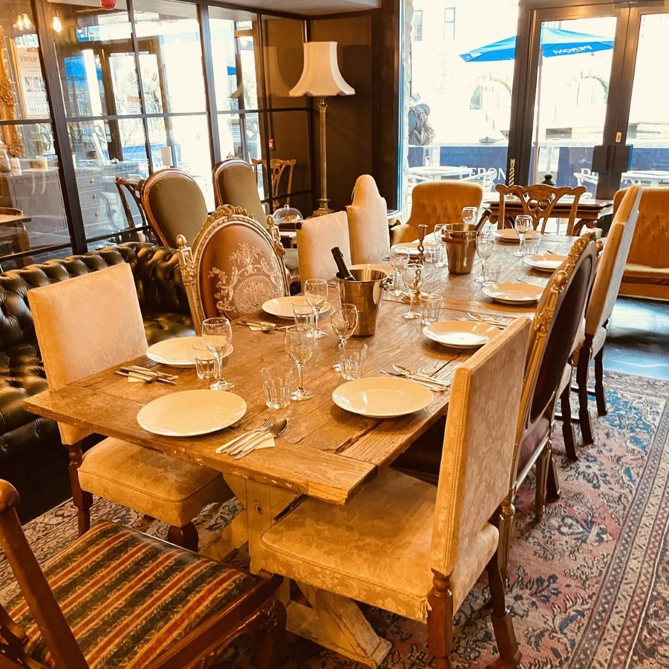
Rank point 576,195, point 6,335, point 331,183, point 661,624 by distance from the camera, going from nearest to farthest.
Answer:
1. point 661,624
2. point 6,335
3. point 576,195
4. point 331,183

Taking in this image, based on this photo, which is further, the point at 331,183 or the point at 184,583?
the point at 331,183

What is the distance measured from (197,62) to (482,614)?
416cm

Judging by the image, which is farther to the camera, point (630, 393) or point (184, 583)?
point (630, 393)

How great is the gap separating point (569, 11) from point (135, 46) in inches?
129

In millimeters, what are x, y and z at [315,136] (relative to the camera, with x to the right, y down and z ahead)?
(-169, -1809, 5762)

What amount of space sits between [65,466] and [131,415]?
4.46ft

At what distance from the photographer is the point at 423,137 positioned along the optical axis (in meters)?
5.93

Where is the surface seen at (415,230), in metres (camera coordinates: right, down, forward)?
(0.53, -0.68, 4.13)

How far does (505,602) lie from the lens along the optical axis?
5.31 ft

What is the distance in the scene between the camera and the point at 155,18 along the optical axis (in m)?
4.15

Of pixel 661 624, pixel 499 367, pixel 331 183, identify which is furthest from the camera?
pixel 331 183

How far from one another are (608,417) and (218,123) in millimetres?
3490

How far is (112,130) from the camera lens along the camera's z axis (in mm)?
3963

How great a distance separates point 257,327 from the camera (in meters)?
2.05

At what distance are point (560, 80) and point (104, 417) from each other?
4.86 m

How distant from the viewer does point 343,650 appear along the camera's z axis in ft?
5.30

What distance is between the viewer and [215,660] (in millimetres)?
1271

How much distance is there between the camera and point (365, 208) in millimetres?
3193

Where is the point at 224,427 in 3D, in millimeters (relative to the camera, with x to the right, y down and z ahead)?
(-239, 202, 1374)

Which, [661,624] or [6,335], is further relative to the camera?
[6,335]

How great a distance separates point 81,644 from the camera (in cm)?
115

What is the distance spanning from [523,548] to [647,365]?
6.10ft
